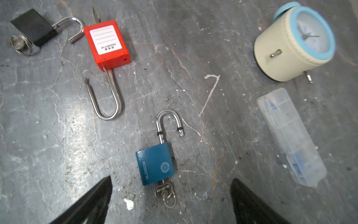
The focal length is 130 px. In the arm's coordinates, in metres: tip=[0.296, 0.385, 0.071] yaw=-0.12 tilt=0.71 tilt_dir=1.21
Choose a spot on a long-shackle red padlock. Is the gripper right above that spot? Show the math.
Long-shackle red padlock: pixel (106, 44)
Going straight down, the gripper lands at: (161, 170)
Offset right in the picture ≈ -0.065 m
Offset up in the picture ≈ 0.132 m
Picture right, in the arm's axes = (cos(yaw), sin(yaw)) = (cos(-0.12), sin(-0.12)) = (0.993, -0.120)
Picture up, in the arm's axes = (-sin(yaw), cos(yaw)) = (0.120, 0.993)
Move = offset right × picture right + offset up × picture up = -0.065 × (0.993, -0.120) + 0.132 × (0.120, 0.993) = (-0.049, 0.139) m
Goal = tip + move = (0.296, 0.385) + (-0.049, 0.139) = (0.247, 0.524) m
Distance to move = √((-0.049)² + 0.139²) = 0.147 m
Lined up (within 0.02 m)? 0.147 ≥ 0.02, so no
